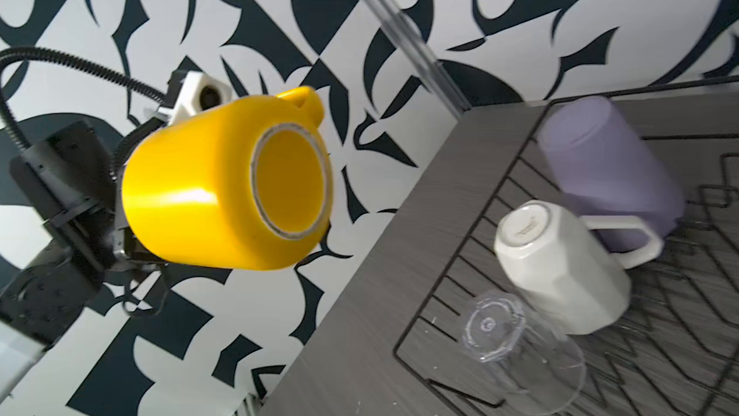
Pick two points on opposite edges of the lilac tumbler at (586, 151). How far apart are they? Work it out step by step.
Real size ≈ 11.2 cm
Edges: (555, 112), (639, 216)
Apparent size = √((639 − 555)² + (216 − 112)²) = 134 px
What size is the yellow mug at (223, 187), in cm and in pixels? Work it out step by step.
Real size ≈ 12.1 cm
Edges: (123, 204), (330, 171)
Apparent size = √((330 − 123)² + (204 − 171)²) = 210 px
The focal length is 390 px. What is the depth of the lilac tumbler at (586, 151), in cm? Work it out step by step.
Depth = focal length × real size / apparent size = 390 × 11.2 / 134 = 32.6 cm
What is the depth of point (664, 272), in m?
0.357
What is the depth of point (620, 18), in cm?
47.0
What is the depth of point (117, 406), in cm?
71.1
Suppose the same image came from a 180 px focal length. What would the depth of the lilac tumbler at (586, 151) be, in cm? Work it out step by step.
Depth = focal length × real size / apparent size = 180 × 11.2 / 134 = 15.0 cm
